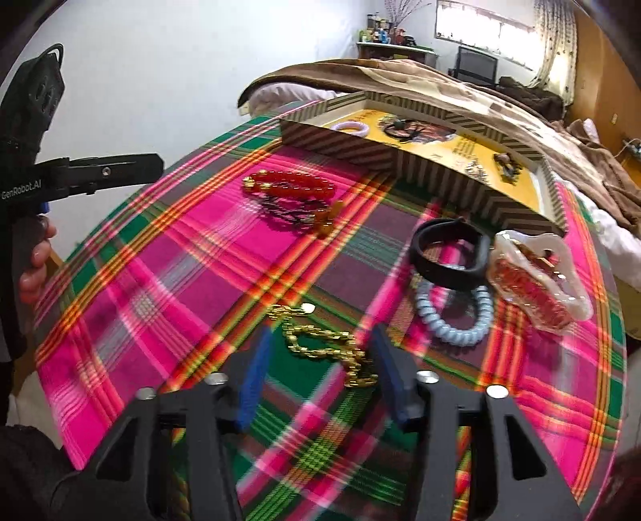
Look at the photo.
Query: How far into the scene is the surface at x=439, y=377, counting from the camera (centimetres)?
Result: I'd say 7.4 cm.
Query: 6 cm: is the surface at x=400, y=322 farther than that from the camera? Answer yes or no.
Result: yes
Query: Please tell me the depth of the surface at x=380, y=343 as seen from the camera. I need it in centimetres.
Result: Maybe 10.0 cm.
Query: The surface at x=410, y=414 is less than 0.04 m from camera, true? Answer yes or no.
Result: no
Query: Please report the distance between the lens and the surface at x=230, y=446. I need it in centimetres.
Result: 9.1 cm from the camera.
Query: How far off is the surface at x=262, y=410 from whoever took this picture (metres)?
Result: 0.103 m, roughly.
